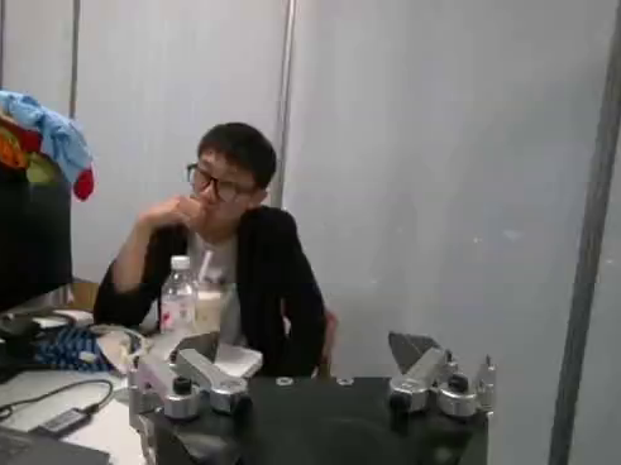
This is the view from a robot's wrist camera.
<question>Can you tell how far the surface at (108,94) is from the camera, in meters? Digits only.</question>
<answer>2.206</answer>
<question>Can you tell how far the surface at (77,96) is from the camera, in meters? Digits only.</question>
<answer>2.262</answer>
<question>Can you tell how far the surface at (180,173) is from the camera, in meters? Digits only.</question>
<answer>2.093</answer>
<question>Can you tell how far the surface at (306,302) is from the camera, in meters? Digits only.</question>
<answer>0.963</answer>
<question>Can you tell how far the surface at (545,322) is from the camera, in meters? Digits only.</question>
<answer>1.680</answer>
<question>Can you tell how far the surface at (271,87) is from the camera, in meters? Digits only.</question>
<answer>1.965</answer>
